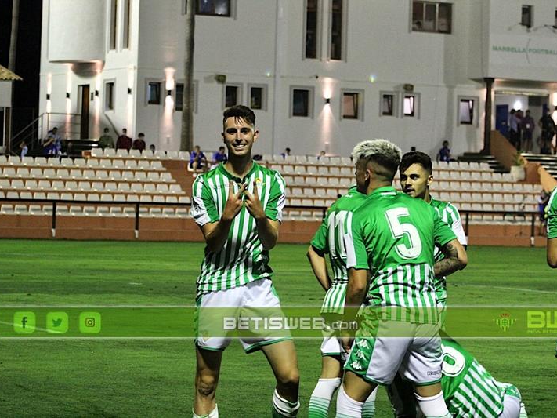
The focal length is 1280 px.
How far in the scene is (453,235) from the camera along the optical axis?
7.58 m

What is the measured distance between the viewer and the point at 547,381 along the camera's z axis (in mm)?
11595

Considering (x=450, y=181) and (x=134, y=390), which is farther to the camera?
(x=450, y=181)

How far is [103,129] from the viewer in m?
52.7

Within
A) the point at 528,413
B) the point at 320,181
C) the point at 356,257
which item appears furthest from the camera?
the point at 320,181

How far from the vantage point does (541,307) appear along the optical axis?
18.9 meters

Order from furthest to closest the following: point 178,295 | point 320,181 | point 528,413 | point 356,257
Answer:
point 320,181
point 178,295
point 528,413
point 356,257

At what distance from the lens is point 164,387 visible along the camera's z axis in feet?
35.5

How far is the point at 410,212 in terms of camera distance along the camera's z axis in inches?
273

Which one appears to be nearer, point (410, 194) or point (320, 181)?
point (410, 194)

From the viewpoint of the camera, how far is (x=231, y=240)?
308 inches

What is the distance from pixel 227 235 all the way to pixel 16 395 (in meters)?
3.38

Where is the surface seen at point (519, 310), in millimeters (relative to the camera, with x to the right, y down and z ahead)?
(3459, 1465, 18390)

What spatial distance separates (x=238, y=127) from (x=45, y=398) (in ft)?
11.5

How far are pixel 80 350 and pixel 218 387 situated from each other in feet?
8.72

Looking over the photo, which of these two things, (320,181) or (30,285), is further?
(320,181)

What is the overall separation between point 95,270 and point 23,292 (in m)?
4.90

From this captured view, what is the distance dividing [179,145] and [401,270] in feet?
147

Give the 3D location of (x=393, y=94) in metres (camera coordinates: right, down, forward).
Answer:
(4.95, -4.92, 55.05)

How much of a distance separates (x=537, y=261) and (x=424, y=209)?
24.1m

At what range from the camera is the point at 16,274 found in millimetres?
22263

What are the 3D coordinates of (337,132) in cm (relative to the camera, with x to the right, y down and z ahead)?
(248, -324, 5407)

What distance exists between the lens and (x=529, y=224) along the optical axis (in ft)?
136
